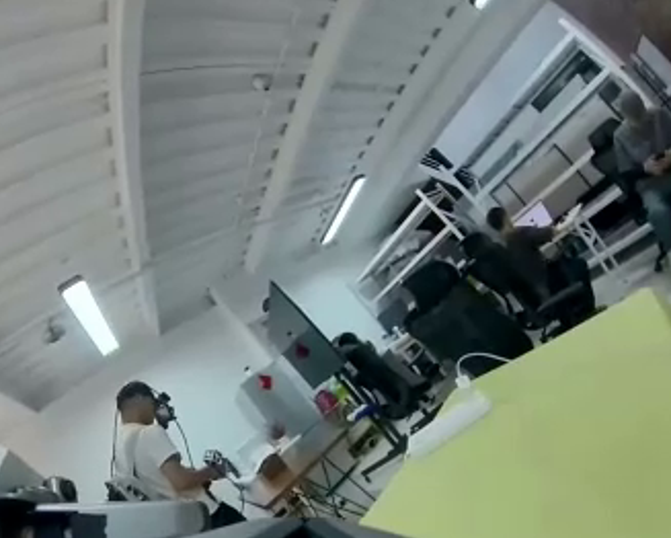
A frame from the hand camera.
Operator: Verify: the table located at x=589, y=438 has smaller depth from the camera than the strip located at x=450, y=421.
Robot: yep
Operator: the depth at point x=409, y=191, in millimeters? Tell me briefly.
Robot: Relative to the camera, point x=409, y=191 sits at a depth of 5426 millimeters.
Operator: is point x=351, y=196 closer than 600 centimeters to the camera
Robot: yep
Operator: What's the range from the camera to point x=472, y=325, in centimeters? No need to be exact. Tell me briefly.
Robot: The depth of point x=472, y=325 is 131 centimeters.
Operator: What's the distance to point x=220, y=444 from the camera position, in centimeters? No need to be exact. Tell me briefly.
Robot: The distance from the camera to point x=220, y=444 is 282 centimeters.
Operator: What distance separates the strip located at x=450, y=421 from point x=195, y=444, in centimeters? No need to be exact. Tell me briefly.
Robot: The distance of the strip located at x=450, y=421 from point x=195, y=444 is about 312 centimeters.
